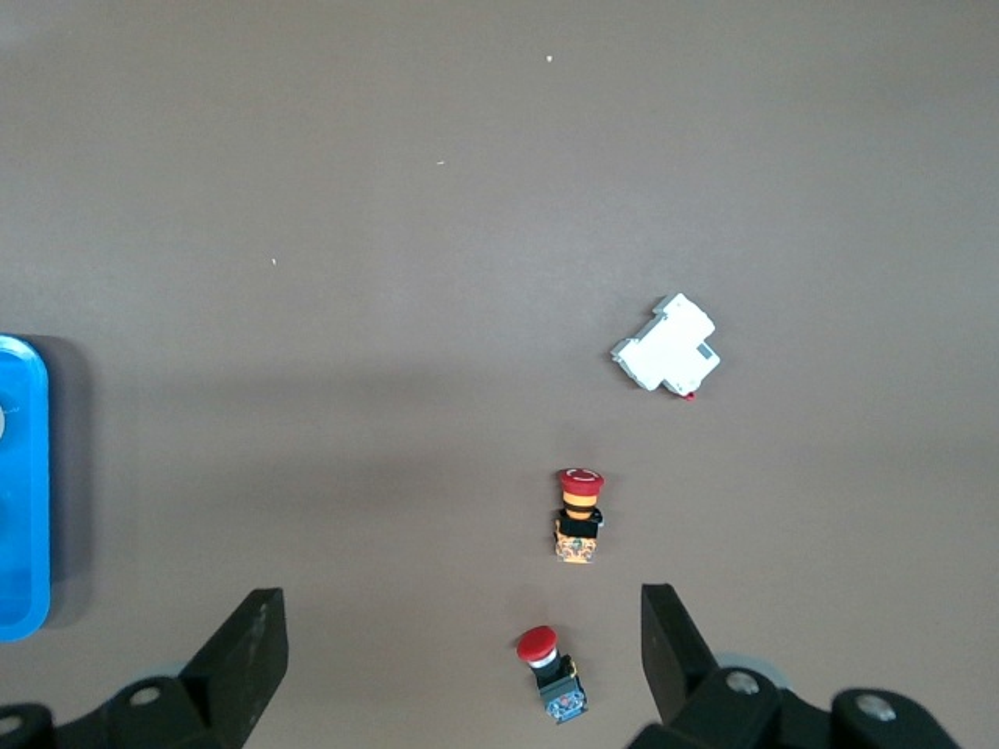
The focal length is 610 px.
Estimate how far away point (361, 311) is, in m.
0.528
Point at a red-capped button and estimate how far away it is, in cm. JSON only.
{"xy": [581, 482], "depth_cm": 51.6}
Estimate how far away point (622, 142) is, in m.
0.520
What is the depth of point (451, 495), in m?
0.545
